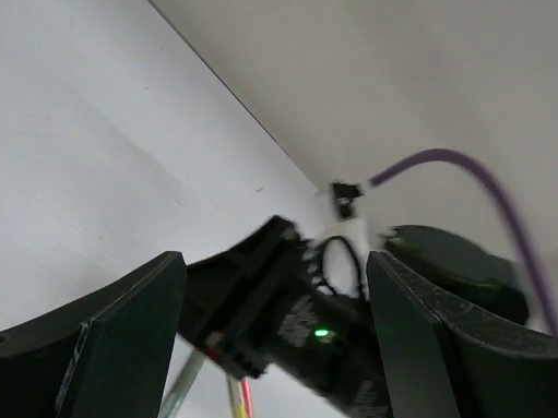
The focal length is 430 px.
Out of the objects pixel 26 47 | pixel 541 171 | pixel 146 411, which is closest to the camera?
pixel 146 411

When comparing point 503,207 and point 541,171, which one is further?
point 503,207

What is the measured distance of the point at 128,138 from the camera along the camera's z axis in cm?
44.2

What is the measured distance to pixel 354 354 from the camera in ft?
0.762

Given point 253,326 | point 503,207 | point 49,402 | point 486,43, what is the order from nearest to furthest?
1. point 49,402
2. point 253,326
3. point 486,43
4. point 503,207

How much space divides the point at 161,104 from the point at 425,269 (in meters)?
0.410

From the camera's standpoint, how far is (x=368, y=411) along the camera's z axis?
0.726 ft

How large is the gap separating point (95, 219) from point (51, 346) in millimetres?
322

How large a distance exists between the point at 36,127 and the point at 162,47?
25.6cm

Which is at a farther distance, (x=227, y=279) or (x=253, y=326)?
(x=227, y=279)

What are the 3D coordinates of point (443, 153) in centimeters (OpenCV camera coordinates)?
(28.7, -9.7, 73.5)

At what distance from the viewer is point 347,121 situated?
713 millimetres

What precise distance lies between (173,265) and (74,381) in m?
0.059

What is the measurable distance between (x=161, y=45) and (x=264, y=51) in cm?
15.6

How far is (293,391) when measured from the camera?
1.596 ft

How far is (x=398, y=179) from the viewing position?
2.588 feet

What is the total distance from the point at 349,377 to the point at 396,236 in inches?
3.25

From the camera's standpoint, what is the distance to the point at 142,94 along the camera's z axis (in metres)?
0.491

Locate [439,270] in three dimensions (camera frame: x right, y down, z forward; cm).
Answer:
(7.2, 2.7, 18.9)

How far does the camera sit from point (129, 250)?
0.383 m

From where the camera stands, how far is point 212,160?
55.0 centimetres

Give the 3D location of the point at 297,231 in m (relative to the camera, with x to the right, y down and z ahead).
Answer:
(0.012, 0.015, 0.275)

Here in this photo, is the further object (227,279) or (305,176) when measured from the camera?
(305,176)
